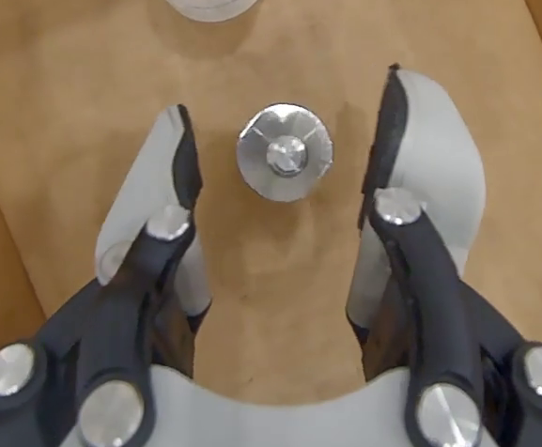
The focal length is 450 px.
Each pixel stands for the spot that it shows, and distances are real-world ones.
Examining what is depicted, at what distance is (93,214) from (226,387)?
0.248 feet

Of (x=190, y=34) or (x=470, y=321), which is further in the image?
(x=190, y=34)

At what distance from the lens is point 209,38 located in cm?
14.8

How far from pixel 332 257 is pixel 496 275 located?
6.1 centimetres

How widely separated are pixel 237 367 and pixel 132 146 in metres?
0.085

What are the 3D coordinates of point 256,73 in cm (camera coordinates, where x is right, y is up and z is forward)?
(-0.6, 5.1, 15.1)

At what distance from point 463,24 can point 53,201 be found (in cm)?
15.7

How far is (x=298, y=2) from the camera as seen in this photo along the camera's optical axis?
145mm

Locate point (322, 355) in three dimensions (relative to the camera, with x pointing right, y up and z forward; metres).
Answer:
(0.018, -0.045, 0.172)

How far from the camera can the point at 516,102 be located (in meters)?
0.152

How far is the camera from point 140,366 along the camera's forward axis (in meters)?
0.071

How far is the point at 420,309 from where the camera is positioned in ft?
0.247

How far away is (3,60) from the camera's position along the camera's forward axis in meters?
0.151

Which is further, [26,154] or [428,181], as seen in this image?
[26,154]

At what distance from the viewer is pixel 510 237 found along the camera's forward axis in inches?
6.46

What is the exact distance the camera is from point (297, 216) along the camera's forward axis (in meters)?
0.162

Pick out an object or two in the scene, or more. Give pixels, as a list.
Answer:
- metal disc (283, 153)

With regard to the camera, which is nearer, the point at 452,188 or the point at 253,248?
the point at 452,188
